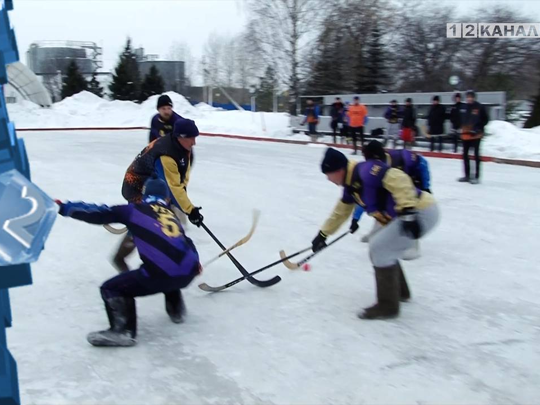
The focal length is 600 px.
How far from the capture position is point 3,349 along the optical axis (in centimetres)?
139

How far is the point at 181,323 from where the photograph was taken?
385 cm

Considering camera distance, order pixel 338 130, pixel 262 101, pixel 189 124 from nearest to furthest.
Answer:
pixel 189 124, pixel 338 130, pixel 262 101

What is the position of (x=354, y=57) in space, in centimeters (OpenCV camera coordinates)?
(406, -705, 2926)

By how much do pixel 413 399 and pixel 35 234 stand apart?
230 cm

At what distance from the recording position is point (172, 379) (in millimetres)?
3029

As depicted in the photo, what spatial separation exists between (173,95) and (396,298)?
29053 millimetres

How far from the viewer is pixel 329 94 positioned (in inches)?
1130

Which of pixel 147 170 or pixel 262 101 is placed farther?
pixel 262 101

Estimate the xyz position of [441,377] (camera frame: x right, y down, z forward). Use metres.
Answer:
(0.89, 0.91, 3.15)

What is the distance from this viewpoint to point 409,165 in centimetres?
514

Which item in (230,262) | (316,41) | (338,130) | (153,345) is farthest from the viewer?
(316,41)

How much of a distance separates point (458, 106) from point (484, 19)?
25.5m

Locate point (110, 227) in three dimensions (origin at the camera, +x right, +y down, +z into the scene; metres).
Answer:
(-1.60, 0.25, 5.90)

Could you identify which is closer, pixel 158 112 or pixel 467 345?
pixel 467 345

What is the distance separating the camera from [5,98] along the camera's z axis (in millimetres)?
1410

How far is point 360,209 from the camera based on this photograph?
5.36m

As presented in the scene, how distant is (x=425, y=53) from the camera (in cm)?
3210

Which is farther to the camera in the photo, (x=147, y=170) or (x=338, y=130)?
(x=338, y=130)

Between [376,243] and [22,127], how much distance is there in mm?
25846

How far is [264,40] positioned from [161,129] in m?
22.6

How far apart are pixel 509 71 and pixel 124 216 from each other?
101 ft

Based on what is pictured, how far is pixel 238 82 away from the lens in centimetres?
4412
